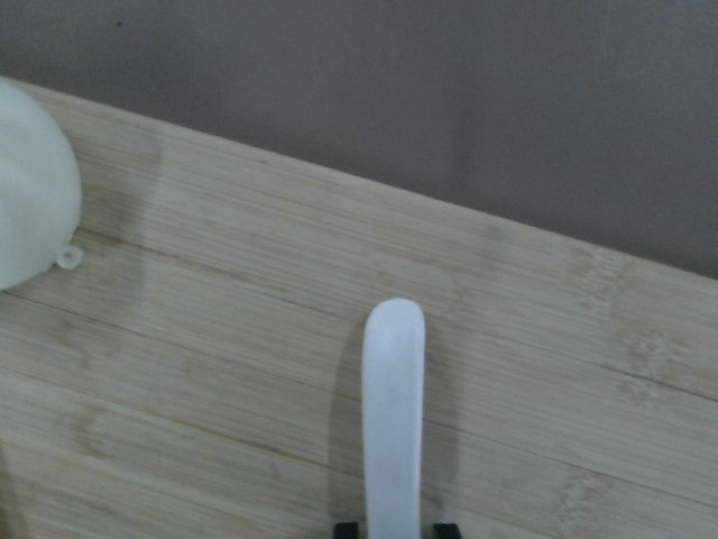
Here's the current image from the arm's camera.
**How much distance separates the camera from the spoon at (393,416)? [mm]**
The spoon at (393,416) sits about 146 mm away.

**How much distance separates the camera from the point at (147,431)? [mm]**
The point at (147,431) sits about 160 mm away.

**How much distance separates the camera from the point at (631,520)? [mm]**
The point at (631,520) sits about 157 mm away.

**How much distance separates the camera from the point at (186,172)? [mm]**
The point at (186,172) sits about 158 mm away.

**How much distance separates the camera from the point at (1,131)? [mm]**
The point at (1,131) sits about 127 mm away.

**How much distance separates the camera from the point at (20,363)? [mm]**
The point at (20,363) sits about 160 mm away.

